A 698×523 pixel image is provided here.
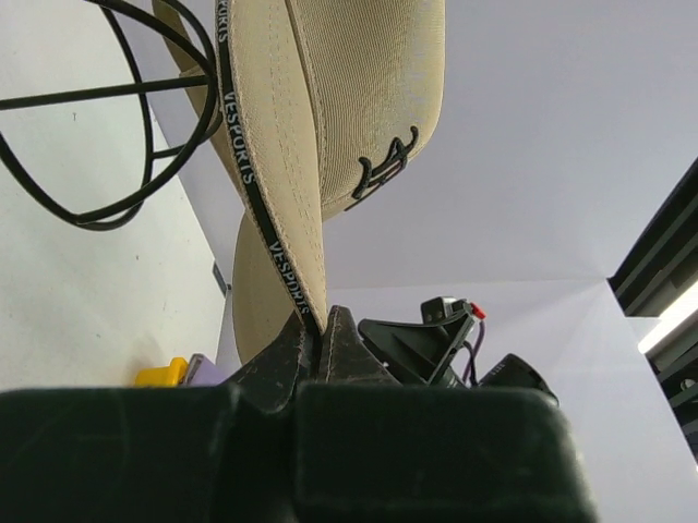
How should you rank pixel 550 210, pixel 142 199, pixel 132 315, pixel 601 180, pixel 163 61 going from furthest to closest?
pixel 550 210 → pixel 601 180 → pixel 163 61 → pixel 132 315 → pixel 142 199

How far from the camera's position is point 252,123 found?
0.099 metres

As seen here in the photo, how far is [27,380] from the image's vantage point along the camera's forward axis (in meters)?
0.400

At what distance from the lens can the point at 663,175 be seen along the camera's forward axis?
0.824 m

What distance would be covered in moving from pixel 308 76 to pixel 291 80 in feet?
0.077

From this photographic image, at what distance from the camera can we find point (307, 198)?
0.126m

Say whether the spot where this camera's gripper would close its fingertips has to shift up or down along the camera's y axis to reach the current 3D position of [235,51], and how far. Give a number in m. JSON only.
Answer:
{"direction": "up", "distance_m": 0.066}

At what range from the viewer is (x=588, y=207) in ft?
2.912

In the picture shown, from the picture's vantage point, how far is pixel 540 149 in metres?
0.782

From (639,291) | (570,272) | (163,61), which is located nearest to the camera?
(163,61)

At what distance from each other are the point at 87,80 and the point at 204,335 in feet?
1.691

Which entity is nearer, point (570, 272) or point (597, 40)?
point (597, 40)

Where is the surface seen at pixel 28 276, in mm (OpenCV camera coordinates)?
(-301, 10, 408)

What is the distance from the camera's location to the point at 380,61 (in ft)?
0.572

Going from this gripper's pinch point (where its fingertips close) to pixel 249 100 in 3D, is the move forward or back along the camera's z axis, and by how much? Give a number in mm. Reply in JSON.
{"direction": "back", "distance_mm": 50}

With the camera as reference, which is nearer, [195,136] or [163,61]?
[195,136]

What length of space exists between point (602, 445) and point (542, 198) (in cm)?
50.0

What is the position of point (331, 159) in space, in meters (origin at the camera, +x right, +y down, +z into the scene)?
(-0.004, -0.042, 0.170)

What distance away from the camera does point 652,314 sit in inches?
100.88

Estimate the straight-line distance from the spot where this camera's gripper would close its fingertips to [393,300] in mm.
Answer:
948

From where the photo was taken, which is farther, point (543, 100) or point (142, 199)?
point (543, 100)

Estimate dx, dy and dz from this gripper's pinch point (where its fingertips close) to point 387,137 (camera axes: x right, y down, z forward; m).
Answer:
(0.026, -0.073, 0.037)

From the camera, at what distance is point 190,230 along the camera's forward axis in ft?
2.722

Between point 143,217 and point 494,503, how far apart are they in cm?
69.3

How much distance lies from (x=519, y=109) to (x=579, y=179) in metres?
0.221

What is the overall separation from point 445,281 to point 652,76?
1.899ft

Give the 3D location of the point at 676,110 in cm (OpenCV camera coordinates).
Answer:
(57.2, -26.4, 72.1)
